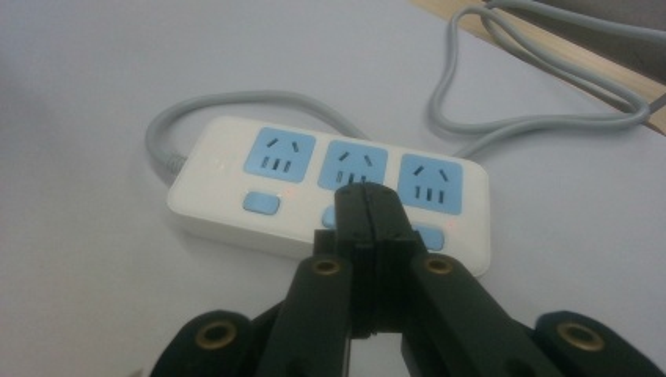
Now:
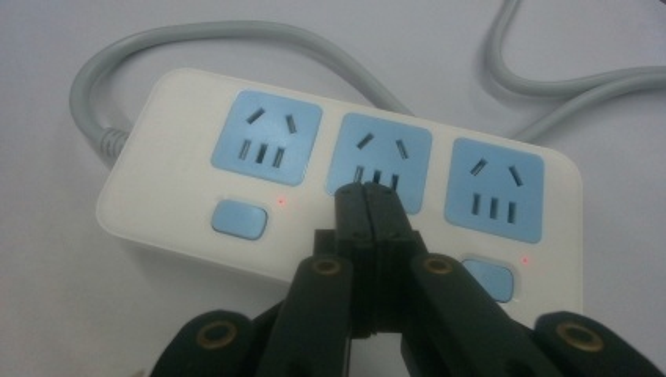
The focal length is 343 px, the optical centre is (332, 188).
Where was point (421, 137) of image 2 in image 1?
[380, 153]
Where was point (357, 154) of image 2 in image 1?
[338, 164]
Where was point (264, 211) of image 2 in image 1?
[277, 197]
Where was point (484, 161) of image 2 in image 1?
[422, 167]
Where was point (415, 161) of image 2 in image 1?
[376, 167]
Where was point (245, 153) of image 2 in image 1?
[265, 164]
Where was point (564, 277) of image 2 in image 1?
[477, 235]
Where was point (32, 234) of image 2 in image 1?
[110, 228]
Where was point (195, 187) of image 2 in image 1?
[233, 184]
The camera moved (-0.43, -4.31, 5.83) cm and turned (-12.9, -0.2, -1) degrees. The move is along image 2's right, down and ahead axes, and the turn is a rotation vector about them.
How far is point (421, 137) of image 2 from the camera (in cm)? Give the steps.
Same point in image 1: (380, 153)
Lens distortion: small
Corrected for the turn = (380, 153) rotated by (12.9, 0.2, 1) degrees = (385, 73)
Disparity in y = 73 − 137 = -64 px
Pixels from centre = 73 − 188 = -115 px
Depth = (focal length × move down − pixels from centre × move ahead) / disparity = (343 × (-4.31) − (-115) × 5.83) / (-64) = (-1478.33 − (-670.45)) / (-64) = -807.88 / (-64) = 12.6 cm
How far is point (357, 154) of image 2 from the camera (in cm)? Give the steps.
Same point in image 1: (338, 164)
Lens distortion: small
Corrected for the turn = (338, 164) rotated by (12.9, 0.2, 1) degrees = (341, 84)
Disparity in y = 84 − 154 = -70 px
Pixels from centre = 84 − 188 = -104 px
Depth = (focal length × move down − pixels from centre × move ahead) / disparity = (343 × (-4.31) − (-104) × 5.83) / (-70) = (-1478.33 − (-606.32)) / (-70) = -872.01 / (-70) = 12.5 cm
